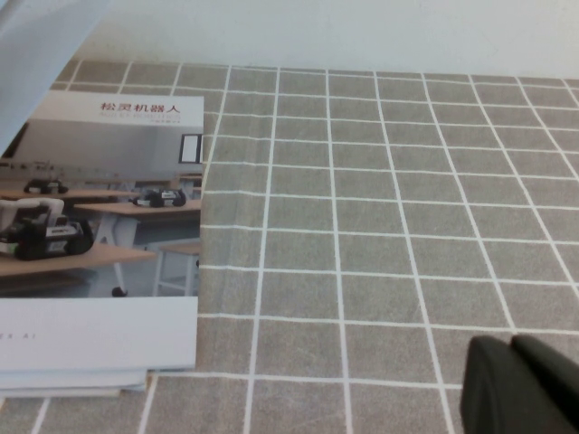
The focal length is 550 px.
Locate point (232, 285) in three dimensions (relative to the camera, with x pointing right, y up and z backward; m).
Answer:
(-0.033, -0.034, -0.325)

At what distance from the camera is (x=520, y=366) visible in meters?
0.099

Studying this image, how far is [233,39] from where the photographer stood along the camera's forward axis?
525 millimetres

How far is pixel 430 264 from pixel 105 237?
0.204 m

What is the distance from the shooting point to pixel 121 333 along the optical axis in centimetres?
28.7

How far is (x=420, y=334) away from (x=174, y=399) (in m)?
0.136

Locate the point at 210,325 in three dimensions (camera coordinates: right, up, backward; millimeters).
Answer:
(-43, -54, -302)

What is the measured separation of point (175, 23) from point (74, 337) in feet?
1.116

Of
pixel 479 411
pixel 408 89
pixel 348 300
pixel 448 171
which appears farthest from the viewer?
pixel 408 89

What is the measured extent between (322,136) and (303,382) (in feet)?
0.770

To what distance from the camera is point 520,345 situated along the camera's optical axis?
10.8 centimetres

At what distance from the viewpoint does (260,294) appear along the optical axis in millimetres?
321

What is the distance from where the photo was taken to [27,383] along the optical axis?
0.875 feet

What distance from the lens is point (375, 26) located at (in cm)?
51.7

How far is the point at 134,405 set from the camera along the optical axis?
265 millimetres

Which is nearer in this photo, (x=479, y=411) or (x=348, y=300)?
(x=479, y=411)

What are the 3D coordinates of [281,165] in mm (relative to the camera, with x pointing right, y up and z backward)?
(-5, 48, -421)

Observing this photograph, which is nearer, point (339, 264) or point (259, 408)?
point (259, 408)

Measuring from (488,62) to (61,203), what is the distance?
41.4 cm

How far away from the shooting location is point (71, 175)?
385 millimetres

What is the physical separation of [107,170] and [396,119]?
24.6cm

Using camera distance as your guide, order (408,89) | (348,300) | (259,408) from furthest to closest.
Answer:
1. (408,89)
2. (348,300)
3. (259,408)

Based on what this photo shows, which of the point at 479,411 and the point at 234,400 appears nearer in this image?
the point at 479,411
